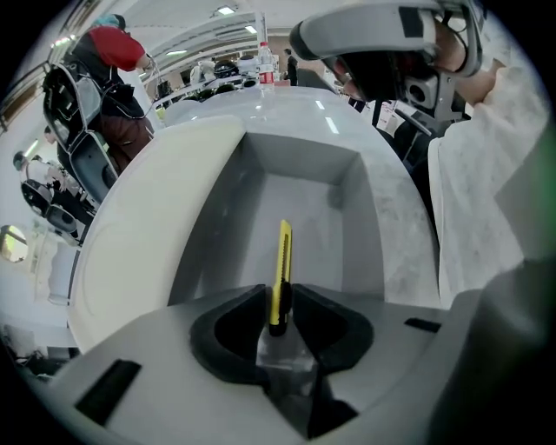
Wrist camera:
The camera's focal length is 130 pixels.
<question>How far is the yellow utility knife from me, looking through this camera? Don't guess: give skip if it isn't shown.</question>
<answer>The photo places the yellow utility knife at a depth of 11.0 centimeters.</answer>
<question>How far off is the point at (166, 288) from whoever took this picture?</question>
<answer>The camera is separated from the point at (166, 288) by 5.3 centimeters.</answer>
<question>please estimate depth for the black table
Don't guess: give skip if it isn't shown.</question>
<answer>skip</answer>
